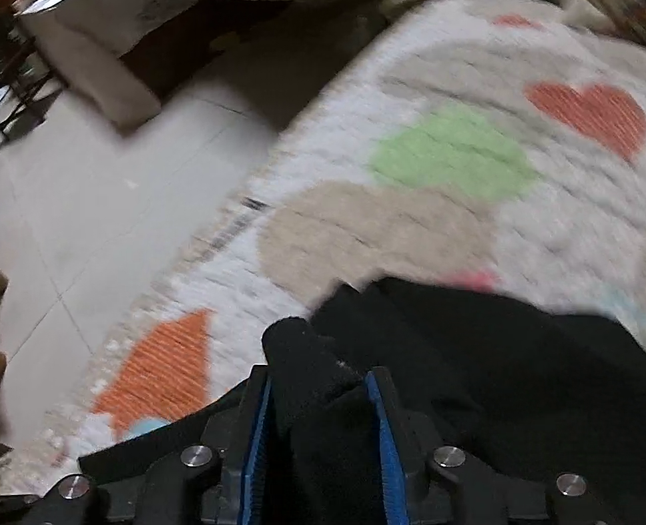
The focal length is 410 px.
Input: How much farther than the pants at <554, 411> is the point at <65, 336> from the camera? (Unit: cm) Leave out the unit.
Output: 58.3
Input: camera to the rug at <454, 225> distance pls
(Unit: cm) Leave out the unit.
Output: 20.8
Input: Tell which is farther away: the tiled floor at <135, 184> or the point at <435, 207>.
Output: tiled floor at <135, 184>
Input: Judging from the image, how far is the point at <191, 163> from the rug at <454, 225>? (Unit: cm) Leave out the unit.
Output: 77.8
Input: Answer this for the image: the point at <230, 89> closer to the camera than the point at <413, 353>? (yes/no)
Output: no
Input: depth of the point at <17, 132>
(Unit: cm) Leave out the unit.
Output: 136.9
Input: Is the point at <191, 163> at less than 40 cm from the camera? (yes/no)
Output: no
